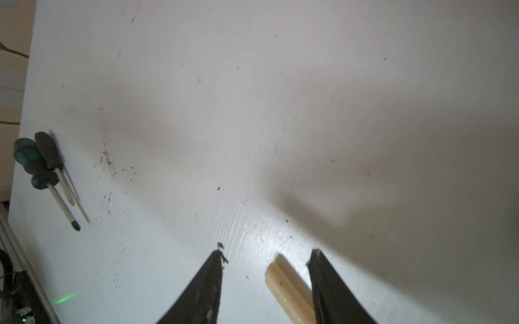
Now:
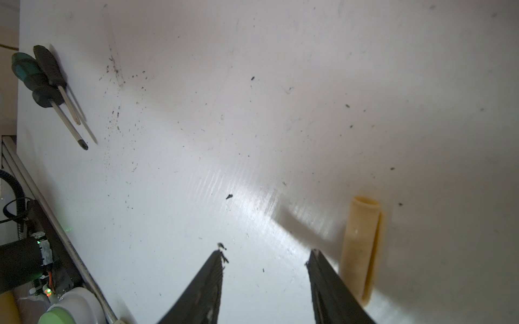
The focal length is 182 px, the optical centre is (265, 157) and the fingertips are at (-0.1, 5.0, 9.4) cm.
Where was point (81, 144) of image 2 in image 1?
[74, 225]
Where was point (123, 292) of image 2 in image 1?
out of view
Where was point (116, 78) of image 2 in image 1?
[109, 169]
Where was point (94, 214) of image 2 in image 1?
[83, 290]
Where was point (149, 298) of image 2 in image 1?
out of view
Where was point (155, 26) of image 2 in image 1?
[142, 133]
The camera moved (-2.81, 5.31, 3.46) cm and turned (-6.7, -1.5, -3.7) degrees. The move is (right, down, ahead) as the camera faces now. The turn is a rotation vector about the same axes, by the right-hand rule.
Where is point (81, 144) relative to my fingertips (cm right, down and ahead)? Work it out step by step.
In image 1: (74, 225)
Lens distortion: small, but non-square pixels can throw off triangulation
Depth by eye ≈ 21.1 cm
Right of the camera = (x - centre x) · depth / focal length = (81 - 265) · 21.1 / 182 = -21.3 cm
Down from the camera = (y - centre y) · depth / focal length = (144 - 157) · 21.1 / 182 = -1.5 cm
Offset = (right, down, depth) - fingertips = (-21.3, -1.5, 21.1) - (-0.1, 5.0, 9.4) = (-21.2, -6.5, 11.7) cm
Between the fingers? no
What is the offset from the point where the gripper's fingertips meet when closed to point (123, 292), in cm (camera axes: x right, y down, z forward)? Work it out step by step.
In image 1: out of view, so can't triangulate
Depth by eye ≈ 22.0 cm
Right of the camera ≈ -17.3 cm
Down from the camera ≈ 15.4 cm
Offset = (right, down, depth) - fingertips = (-17.3, 15.4, 22.0) - (-0.1, 5.0, 9.4) = (-17.2, 10.4, 12.6) cm
Between the fingers? no
